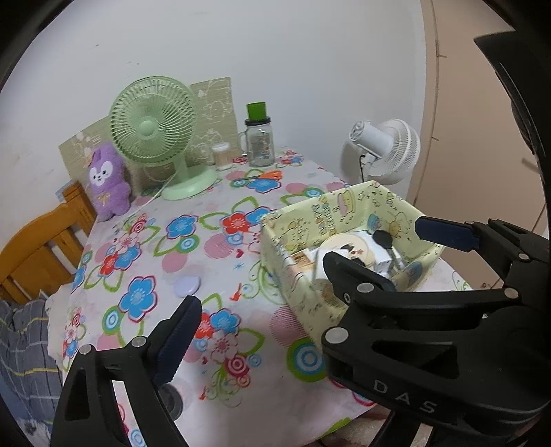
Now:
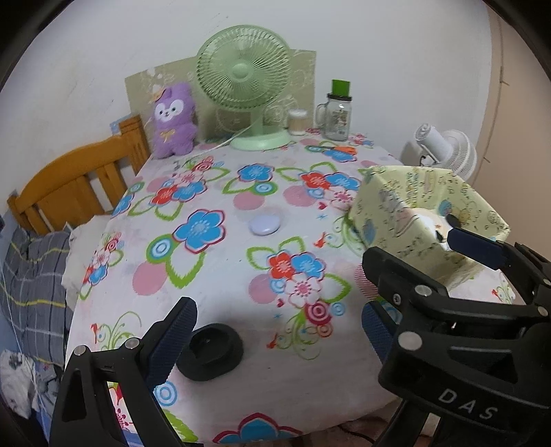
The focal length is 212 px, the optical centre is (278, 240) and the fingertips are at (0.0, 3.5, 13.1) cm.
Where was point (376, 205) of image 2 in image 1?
[272, 257]
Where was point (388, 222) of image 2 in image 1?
[283, 276]
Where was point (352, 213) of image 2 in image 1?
[263, 259]
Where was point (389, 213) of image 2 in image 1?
[281, 268]
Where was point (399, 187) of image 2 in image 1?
[306, 222]
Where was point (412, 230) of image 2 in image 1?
[298, 287]
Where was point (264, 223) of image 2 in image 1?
[186, 285]
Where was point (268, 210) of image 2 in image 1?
[191, 268]
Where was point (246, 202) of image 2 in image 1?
[172, 263]
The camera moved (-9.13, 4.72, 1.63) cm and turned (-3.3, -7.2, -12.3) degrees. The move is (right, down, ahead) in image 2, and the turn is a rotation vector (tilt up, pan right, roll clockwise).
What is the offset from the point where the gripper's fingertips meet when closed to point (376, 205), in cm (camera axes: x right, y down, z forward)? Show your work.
Same point in image 1: (272, 257)
Lens distortion: too large to triangulate
Depth ≈ 22.4 cm
Right of the camera ≈ 11.3 cm
Down from the camera ≈ -4.1 cm
Offset = (right, down, depth) - fingertips = (11.3, -4.1, 22.4) - (0.0, 3.5, 13.1) = (11.3, -7.6, 9.3) cm
Is that point where the fingertips would close? no
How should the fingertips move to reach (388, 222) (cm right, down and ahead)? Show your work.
Same point in image 1: (283, 276)
Lens distortion: too large to triangulate
Depth ≈ 20.5 cm
Right of the camera ≈ 11.8 cm
Down from the camera ≈ -1.9 cm
Offset = (right, down, depth) - fingertips = (11.8, -1.9, 20.5) - (0.0, 3.5, 13.1) = (11.8, -5.4, 7.4) cm
Is that point where the fingertips would close? no
